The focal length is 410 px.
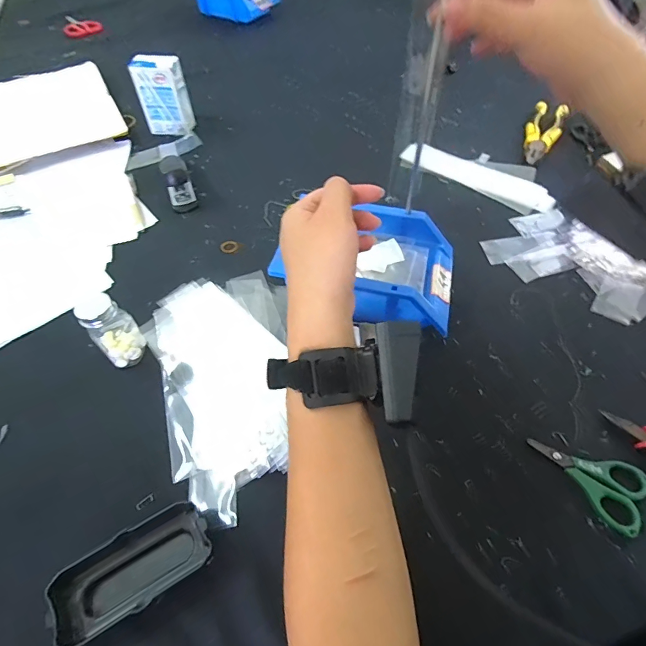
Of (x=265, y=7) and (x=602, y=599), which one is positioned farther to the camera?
(x=265, y=7)

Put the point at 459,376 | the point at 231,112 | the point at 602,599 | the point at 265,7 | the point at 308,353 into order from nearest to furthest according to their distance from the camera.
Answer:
the point at 308,353 → the point at 602,599 → the point at 459,376 → the point at 231,112 → the point at 265,7

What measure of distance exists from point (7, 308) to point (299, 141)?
1.547 feet

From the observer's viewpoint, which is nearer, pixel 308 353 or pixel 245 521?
pixel 308 353

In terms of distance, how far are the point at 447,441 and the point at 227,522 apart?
7.99 inches

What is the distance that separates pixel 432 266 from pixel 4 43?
3.346 feet

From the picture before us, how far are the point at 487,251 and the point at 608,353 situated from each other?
0.178 metres

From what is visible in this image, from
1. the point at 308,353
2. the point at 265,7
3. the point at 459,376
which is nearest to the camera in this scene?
the point at 308,353

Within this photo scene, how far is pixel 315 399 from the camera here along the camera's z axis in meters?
0.248

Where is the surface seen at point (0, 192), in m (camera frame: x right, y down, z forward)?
(-0.439, -0.179, 0.560)

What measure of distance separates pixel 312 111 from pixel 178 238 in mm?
372

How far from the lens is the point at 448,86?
2.277ft

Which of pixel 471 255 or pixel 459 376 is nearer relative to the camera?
pixel 459 376

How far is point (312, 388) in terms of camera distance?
0.247 m

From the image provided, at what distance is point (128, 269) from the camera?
1.623ft

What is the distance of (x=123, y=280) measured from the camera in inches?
19.05

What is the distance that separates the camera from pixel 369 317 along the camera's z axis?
16.86 inches

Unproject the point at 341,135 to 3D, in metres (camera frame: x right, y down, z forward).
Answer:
(0.031, -0.313, 0.674)

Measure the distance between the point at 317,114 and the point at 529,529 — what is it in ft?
2.250

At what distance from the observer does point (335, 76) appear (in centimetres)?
77.4

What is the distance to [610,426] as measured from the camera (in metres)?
0.376

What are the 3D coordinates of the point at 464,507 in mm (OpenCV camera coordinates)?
(119, 155, 341)

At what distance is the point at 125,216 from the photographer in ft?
1.789
